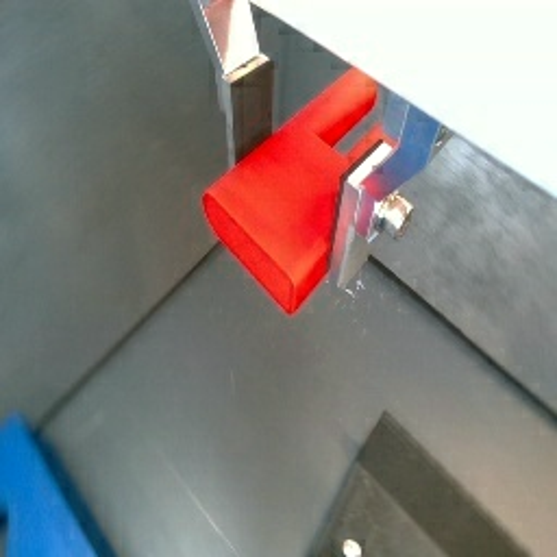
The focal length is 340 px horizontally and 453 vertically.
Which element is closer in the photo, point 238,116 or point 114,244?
point 238,116

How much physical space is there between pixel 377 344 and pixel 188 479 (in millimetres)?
196

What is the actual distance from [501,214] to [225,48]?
1.004 feet

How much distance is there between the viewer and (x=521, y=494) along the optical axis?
0.29 metres

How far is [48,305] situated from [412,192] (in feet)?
1.13

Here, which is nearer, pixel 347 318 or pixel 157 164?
pixel 157 164

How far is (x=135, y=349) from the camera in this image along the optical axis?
12.28 inches

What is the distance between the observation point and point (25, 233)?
25.7 cm

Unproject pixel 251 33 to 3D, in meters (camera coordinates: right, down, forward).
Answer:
(-0.008, -0.074, 0.135)

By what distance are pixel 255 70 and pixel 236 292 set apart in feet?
0.73

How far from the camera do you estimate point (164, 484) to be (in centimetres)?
26.7

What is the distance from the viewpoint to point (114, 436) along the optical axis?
0.28 m

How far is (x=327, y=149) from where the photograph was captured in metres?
0.15

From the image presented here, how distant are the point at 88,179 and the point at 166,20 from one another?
13.4 centimetres

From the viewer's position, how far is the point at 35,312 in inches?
10.40

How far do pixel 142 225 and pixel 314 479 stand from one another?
8.84 inches

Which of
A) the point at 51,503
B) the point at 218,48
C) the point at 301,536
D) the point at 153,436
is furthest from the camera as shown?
the point at 153,436

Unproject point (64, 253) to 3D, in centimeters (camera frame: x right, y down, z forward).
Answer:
(-16.8, -1.7, 27.4)

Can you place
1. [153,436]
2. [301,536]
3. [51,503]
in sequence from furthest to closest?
[153,436]
[301,536]
[51,503]

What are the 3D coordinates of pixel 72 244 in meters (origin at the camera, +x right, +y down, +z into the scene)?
(-0.163, -0.022, 0.277)

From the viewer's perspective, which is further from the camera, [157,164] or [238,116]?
[157,164]

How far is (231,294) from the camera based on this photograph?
345mm

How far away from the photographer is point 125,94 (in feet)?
0.97
